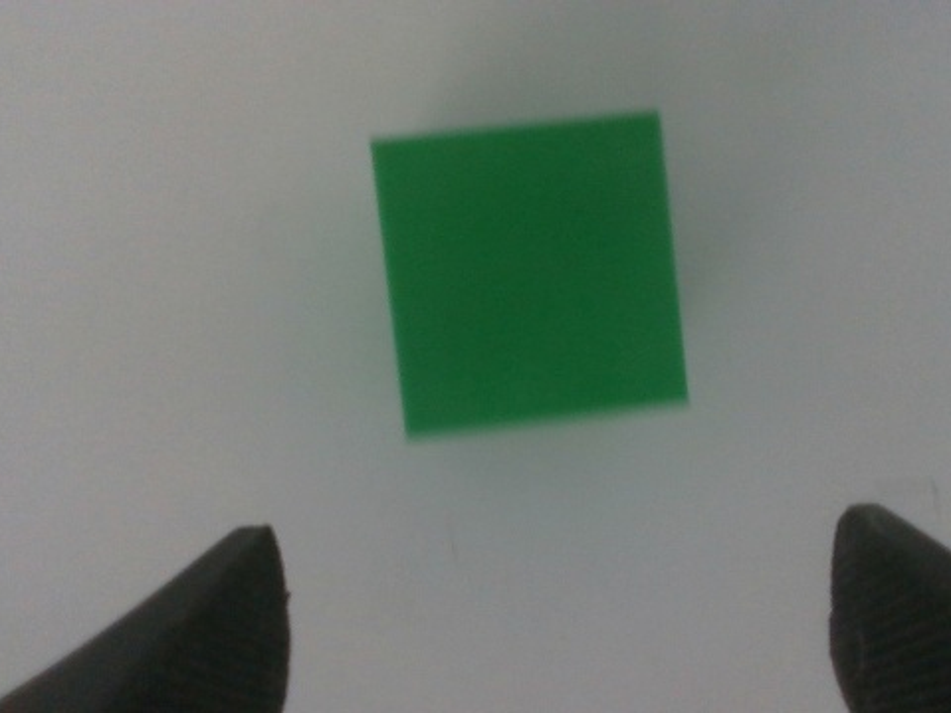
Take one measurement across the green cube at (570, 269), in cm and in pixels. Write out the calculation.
Actual size ≈ 5.0 cm
Edges: (390, 287), (671, 259)
Apparent size = √((671 − 390)² + (287 − 259)²) = 282 px
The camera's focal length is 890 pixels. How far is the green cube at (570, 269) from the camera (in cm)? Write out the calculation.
Distance from the camera = focal length × actual size ÷ apparent size = 890 × 5.0 ÷ 282 = 15.8 cm
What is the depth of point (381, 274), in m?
0.199
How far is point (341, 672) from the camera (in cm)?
20.1
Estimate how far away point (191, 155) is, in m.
0.194
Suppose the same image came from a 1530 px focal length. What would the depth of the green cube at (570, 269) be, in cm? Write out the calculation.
Distance from the camera = focal length × actual size ÷ apparent size = 1530 × 5.0 ÷ 282 = 27.1 cm
